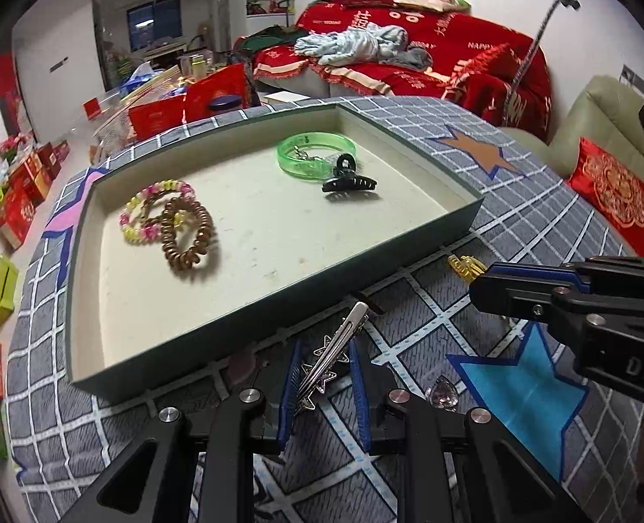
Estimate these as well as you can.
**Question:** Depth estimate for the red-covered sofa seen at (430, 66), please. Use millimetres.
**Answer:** Roughly 1194 millimetres.

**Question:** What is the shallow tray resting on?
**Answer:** The tray is resting on a table covered with a checked, star-patterned cloth.

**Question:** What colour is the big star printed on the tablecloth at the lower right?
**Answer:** The star at the lower right is teal blue.

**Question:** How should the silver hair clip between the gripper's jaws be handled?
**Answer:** Grip it gently along its narrow body so the delicate decorative edges don't bend.

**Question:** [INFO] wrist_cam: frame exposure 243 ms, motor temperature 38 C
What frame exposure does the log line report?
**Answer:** The log line reports a frame exposure of 243 ms.

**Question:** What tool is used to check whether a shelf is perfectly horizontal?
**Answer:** A spirit level

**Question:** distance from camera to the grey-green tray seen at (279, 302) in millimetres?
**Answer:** It's roughly 121 millimetres from the lens.

